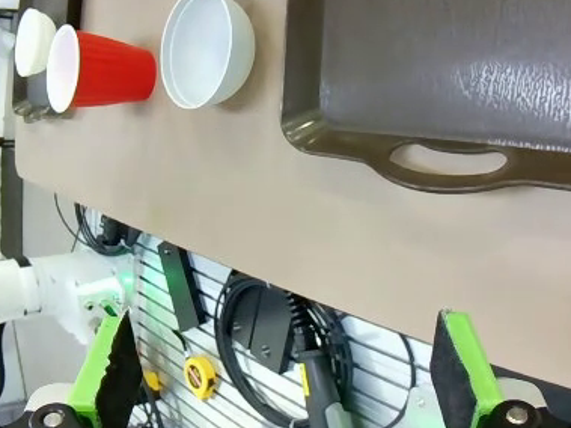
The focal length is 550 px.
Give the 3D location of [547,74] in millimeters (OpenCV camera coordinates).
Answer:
(159, -81, 297)

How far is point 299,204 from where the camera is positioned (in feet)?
1.511

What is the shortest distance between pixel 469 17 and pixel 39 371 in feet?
15.148

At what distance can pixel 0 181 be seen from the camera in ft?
12.209

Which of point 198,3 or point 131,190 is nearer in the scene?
point 198,3

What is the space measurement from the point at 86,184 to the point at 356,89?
0.515 meters

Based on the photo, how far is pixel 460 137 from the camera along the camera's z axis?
347 millimetres

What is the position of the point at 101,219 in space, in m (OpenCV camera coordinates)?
(-0.347, 0.013, 0.996)

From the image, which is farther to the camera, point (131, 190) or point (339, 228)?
point (131, 190)

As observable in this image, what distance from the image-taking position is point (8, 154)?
3710 mm

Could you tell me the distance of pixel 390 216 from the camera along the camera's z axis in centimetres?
39.5

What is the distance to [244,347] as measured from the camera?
73.8cm

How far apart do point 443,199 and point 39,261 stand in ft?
2.661

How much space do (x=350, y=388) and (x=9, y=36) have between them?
3905 mm

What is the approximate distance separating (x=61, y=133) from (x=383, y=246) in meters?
0.653

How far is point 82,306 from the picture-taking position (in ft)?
3.110

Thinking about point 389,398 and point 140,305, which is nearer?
point 389,398

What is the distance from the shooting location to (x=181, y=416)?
2.950 ft

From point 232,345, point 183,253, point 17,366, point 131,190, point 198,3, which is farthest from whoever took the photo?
point 17,366

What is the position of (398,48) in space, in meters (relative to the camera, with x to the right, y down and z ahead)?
(0.082, -0.117, 0.374)

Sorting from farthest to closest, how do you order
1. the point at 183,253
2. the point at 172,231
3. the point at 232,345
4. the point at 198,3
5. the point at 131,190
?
the point at 183,253 > the point at 232,345 > the point at 131,190 > the point at 172,231 > the point at 198,3

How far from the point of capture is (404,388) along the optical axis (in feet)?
1.878

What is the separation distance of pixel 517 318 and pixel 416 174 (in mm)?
116
